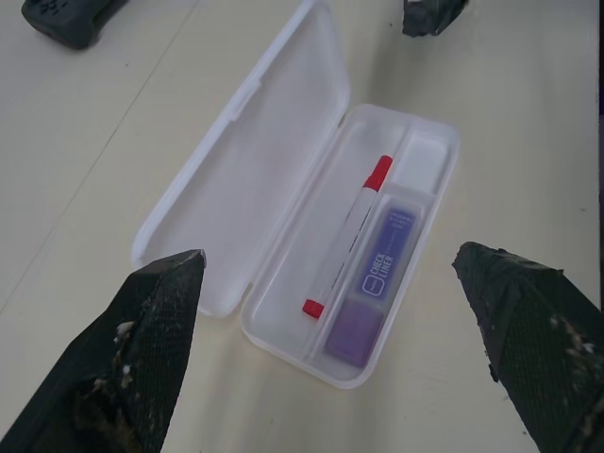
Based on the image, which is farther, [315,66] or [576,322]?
[315,66]

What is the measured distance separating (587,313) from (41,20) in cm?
53.2

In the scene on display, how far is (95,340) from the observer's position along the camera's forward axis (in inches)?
2.43

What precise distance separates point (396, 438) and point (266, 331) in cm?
9.9

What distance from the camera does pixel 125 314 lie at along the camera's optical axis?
0.217 ft

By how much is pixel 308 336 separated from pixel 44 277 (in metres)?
0.217

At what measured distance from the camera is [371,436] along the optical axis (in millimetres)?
218

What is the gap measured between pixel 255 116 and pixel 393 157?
0.118 m

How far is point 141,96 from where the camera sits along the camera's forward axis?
0.374m

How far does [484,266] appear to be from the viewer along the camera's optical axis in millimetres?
88

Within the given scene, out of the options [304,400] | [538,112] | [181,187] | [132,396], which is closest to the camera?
[132,396]

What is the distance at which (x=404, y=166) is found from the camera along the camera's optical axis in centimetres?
28.5

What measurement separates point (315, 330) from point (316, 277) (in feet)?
0.118

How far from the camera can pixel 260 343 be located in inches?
9.44

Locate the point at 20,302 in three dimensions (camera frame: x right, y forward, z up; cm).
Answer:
(-21.8, 28.9, -5.8)

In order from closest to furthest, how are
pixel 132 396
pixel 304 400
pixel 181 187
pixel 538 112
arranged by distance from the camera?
pixel 132 396 < pixel 181 187 < pixel 304 400 < pixel 538 112

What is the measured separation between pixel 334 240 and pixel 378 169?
0.208ft

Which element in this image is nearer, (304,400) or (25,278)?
(304,400)

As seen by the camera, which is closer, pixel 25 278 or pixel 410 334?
pixel 410 334

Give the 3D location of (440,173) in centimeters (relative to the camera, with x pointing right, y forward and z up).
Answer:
(10.4, 28.3, 4.2)

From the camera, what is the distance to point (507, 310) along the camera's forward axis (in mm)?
79

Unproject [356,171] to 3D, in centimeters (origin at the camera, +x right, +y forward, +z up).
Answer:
(4.2, 29.0, 4.4)

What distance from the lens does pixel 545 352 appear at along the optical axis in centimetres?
6.8
